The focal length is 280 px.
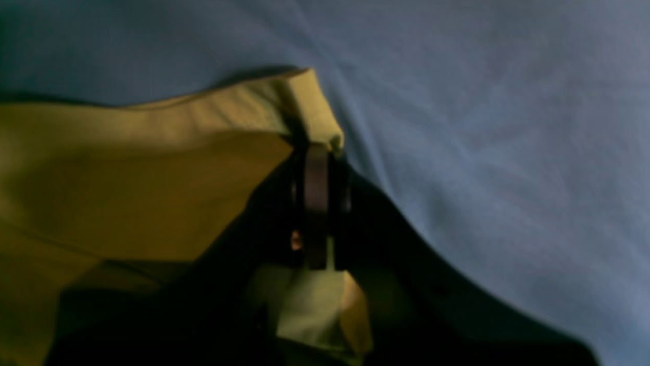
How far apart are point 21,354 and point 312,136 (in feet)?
0.42

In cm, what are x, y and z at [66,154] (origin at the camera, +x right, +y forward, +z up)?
(-9.3, 10.1, 1.0)

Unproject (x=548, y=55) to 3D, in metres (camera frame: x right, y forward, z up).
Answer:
(0.093, 0.117, 0.053)

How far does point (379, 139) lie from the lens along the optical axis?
0.367ft

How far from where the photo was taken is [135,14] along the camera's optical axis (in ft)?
0.33

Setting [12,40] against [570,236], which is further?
[570,236]

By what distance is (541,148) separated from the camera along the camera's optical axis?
119 millimetres

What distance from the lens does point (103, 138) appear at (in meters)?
0.10

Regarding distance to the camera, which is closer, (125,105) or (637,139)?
(125,105)

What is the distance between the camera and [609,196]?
124mm

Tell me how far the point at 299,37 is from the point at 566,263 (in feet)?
0.49

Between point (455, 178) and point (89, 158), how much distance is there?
14.0cm

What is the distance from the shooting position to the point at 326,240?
9.5 cm

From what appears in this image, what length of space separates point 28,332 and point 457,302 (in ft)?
0.47

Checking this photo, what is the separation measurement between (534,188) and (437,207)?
0.146 ft

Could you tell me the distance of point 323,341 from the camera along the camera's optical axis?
10.5cm

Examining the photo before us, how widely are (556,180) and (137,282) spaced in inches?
6.69

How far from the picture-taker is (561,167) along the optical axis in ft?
0.40

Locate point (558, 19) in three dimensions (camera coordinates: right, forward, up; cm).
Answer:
(9.7, 11.6, 6.8)

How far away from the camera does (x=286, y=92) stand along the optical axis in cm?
10.2

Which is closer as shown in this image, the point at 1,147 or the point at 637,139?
the point at 1,147
